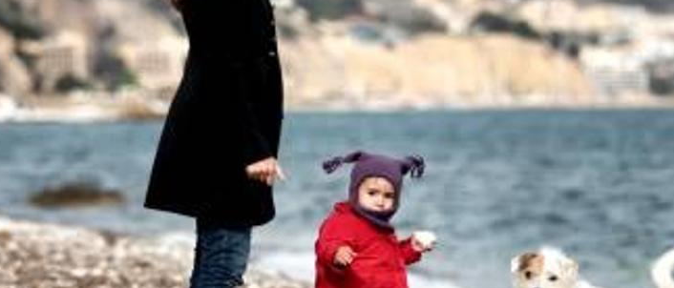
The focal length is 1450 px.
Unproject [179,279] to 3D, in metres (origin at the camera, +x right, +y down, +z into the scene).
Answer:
(-1.94, 1.68, 18.16)

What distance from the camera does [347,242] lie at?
7562 millimetres

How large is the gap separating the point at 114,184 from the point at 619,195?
20.8 metres

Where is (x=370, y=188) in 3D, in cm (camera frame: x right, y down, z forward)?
(18, 23, 759)

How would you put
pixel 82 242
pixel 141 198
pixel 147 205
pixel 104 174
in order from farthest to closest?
1. pixel 104 174
2. pixel 141 198
3. pixel 82 242
4. pixel 147 205

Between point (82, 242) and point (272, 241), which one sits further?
point (272, 241)

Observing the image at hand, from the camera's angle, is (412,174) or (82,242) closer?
(412,174)

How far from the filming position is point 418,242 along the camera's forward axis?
7.79 m

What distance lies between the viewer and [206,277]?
754 centimetres

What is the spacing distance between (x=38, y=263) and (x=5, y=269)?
1.12 m

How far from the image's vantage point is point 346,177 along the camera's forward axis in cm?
6693

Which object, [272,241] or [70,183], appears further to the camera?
[70,183]

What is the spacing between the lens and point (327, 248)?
7529 millimetres

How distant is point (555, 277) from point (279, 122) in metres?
1.66

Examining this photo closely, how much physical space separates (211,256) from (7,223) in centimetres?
2191

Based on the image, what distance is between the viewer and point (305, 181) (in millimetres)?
64410

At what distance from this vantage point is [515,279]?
778 centimetres

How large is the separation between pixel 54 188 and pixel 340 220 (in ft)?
152

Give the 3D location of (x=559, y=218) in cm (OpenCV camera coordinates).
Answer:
(680, 229, 4410)

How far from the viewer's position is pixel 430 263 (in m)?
28.4

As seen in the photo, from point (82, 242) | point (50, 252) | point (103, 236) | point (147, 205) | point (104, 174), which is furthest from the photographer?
point (104, 174)

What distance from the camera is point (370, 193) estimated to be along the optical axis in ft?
24.9

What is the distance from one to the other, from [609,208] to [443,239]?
44.6 ft
